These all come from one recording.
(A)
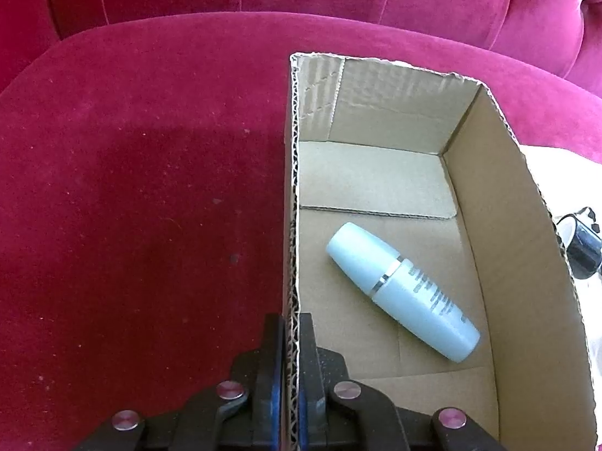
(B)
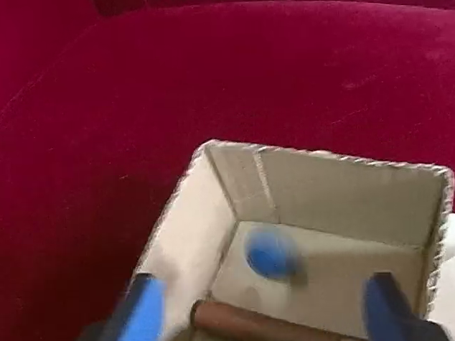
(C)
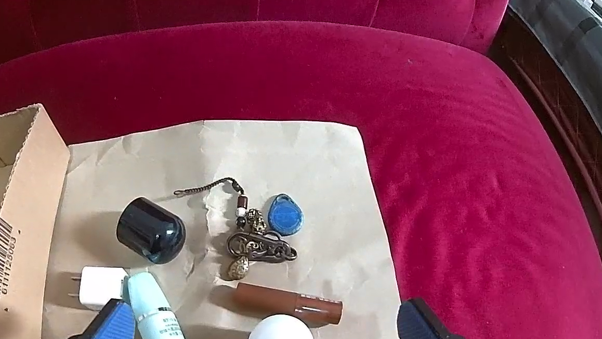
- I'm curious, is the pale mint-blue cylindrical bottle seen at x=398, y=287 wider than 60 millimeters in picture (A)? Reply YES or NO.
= NO
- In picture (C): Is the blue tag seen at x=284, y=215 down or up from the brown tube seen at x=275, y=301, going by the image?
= up
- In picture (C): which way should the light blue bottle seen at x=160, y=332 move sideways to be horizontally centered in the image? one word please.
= right
